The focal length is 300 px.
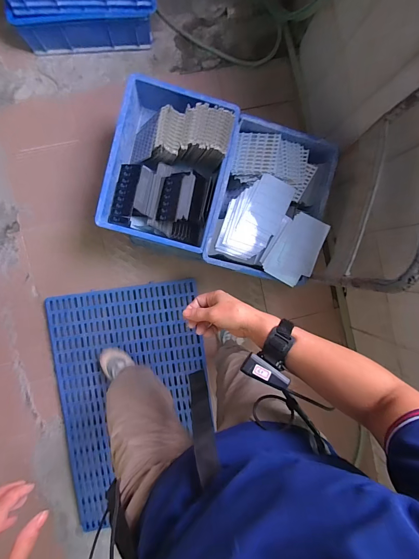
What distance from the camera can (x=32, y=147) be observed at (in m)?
1.181

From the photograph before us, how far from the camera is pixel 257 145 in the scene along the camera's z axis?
3.215ft

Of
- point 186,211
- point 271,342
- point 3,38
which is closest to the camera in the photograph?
point 271,342

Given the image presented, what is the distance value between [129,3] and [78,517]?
1.995m

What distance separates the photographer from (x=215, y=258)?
993mm

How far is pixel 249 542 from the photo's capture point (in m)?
0.232

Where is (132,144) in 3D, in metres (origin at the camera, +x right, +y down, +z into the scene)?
(-0.265, -0.464, 1.028)

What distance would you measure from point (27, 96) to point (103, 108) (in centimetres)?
31.8

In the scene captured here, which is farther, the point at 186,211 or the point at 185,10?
the point at 185,10

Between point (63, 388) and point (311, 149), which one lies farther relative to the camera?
point (63, 388)

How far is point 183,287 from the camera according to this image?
1262 mm

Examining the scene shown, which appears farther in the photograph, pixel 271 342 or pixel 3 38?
pixel 3 38

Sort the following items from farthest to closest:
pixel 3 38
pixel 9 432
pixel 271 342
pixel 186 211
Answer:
pixel 9 432, pixel 3 38, pixel 186 211, pixel 271 342

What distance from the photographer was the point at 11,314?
3.989 feet

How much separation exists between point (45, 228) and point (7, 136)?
0.378 meters

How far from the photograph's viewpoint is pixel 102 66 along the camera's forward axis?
1.192 metres

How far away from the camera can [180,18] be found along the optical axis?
3.905 feet

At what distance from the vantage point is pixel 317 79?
44.24 inches

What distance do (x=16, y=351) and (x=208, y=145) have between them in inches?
43.19

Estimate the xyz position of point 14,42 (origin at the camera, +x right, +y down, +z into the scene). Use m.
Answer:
(-0.766, -0.929, 1.177)

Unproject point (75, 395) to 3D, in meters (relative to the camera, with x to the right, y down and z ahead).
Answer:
(-0.546, 0.473, 1.219)

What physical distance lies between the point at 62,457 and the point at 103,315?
0.646m

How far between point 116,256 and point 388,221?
100.0 centimetres
